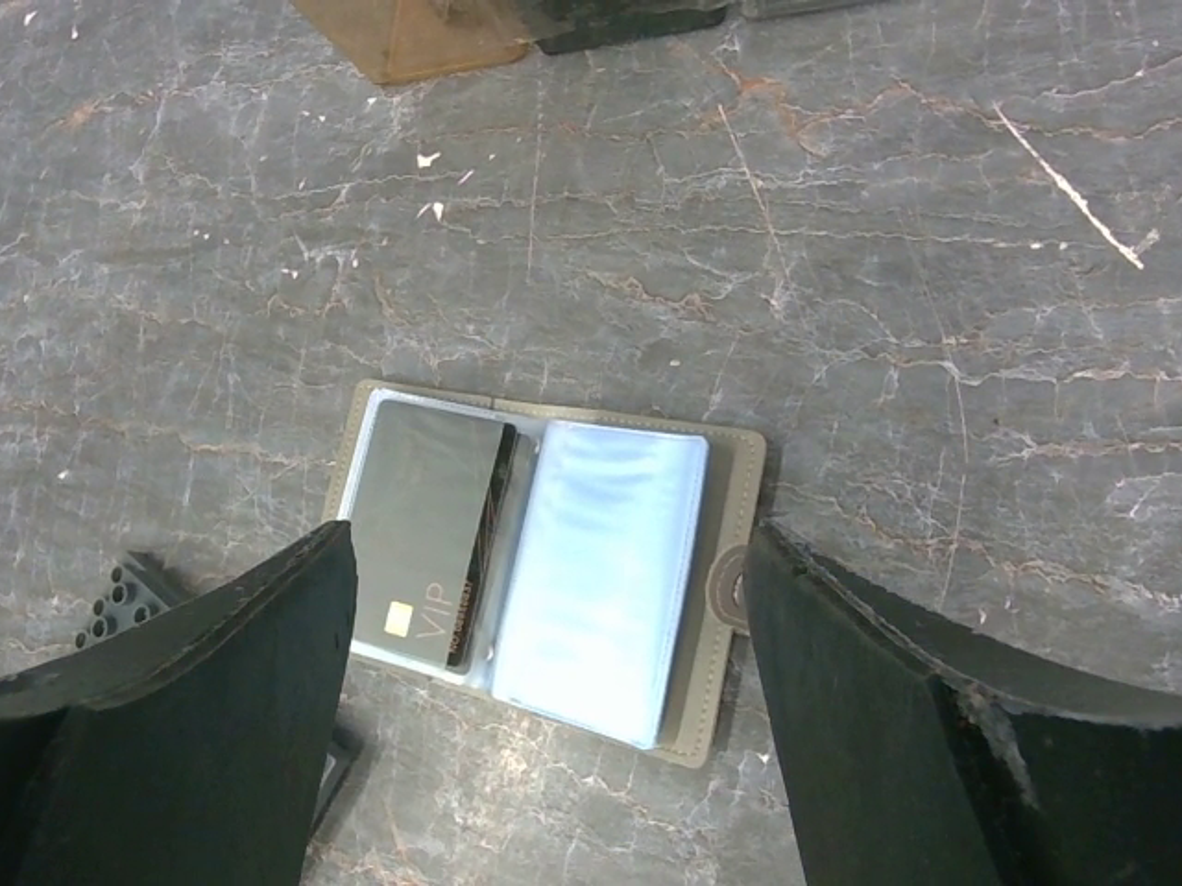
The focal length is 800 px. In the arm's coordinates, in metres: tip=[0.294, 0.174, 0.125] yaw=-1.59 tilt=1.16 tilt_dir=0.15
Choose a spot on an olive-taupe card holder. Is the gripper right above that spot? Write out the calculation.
Olive-taupe card holder: pixel (737, 451)
Where the gripper would land: (671, 573)
Error right in the picture ≈ 0.019 m
Error up in the picture ≈ 0.039 m
Picture right, in the arm's axes = (cos(yaw), sin(yaw)) = (cos(-1.59), sin(-1.59)) = (-0.019, -1.000)
Picture up, in the arm's axes = (-sin(yaw), cos(yaw)) = (1.000, -0.019)
Move = error right × picture right + error up × picture up = 0.019 × (-0.019, -1.000) + 0.039 × (1.000, -0.019) = (0.039, -0.020) m
New position = tip + move = (0.294, 0.174) + (0.039, -0.020) = (0.333, 0.154) m
Distance to move = √(0.039² + (-0.020)²) = 0.044 m
Lined up (within 0.02 m)? 0.044 ≥ 0.02, so no
